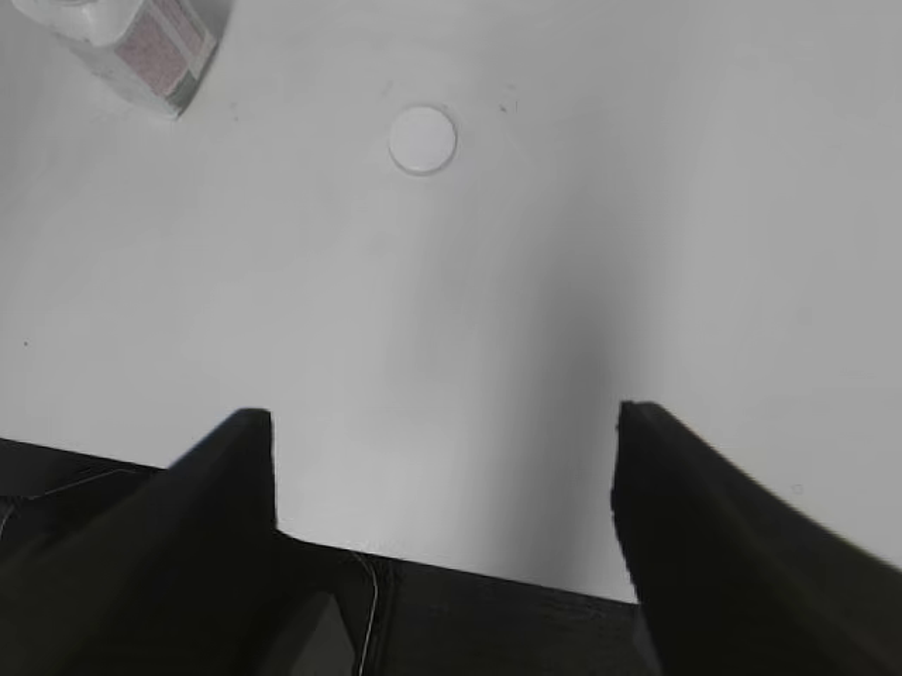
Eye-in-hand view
vertical error from the gripper's centerline to the bottle, wrist view: up 50 millimeters
the bottle depth estimate: 334 millimeters
tool tip to the cap along axis: 309 millimeters
sideways alignment to the cap: left 9 millimeters
end effector lateral offset to the bottle: left 142 millimeters
